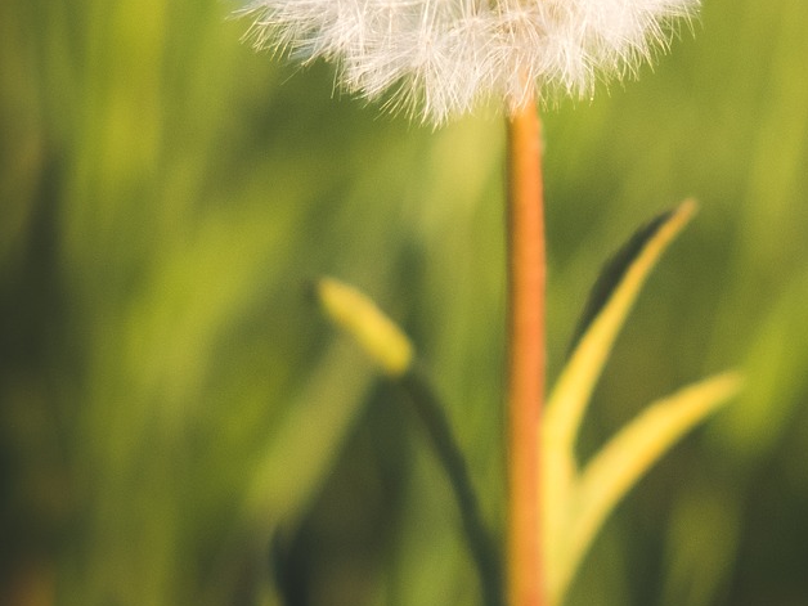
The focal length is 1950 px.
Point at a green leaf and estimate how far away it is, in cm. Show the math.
Pixel: (596, 353)
Edge pixels: (550, 553), (682, 201)
Apparent span = sqrt((682 - 550)^2 + (553 - 201)^2) = 376 px
Physical span: about 2.9 cm
Depth = focal length * physical span / apparent span = 1950 * 2.9 / 376 = 15.0 cm
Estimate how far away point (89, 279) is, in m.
0.213
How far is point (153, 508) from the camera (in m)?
0.214
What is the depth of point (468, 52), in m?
0.150
